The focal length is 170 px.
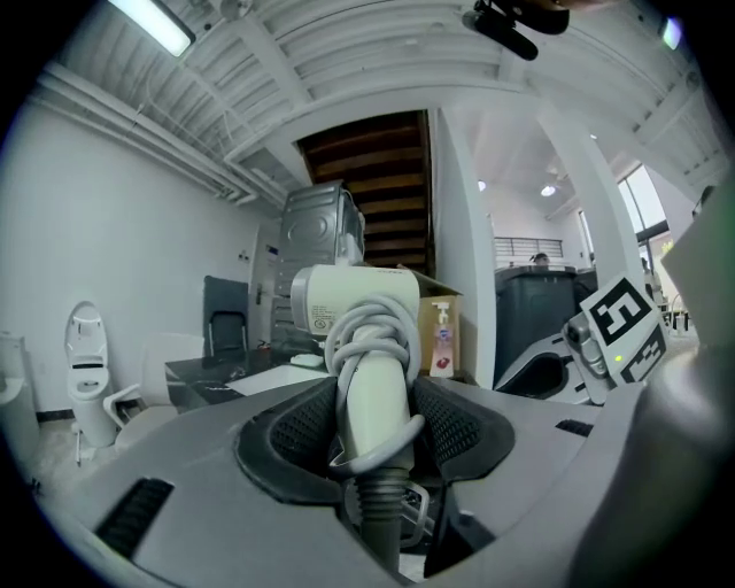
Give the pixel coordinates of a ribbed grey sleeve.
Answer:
(376, 505)

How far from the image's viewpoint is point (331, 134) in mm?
1358

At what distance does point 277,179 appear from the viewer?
187.8cm

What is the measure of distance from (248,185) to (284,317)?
1.923 meters

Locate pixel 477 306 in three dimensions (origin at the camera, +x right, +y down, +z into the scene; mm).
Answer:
(513, 67, 769)

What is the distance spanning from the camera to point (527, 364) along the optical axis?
0.543 ft

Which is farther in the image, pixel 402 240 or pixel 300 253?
pixel 402 240

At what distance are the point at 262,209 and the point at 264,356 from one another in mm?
2745

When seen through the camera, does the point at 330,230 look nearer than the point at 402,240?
Yes

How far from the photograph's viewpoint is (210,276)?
65.57 inches

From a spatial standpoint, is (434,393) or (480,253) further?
(480,253)

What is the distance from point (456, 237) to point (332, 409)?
4.376ft

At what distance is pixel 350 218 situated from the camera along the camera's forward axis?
1255 millimetres

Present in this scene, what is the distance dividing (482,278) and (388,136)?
4.930 feet

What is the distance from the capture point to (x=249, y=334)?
2301mm

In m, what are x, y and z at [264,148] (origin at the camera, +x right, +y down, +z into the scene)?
(-1.146, -1.544, 1.372)

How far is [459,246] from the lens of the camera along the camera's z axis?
1073 millimetres

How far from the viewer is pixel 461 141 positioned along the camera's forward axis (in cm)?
85.1
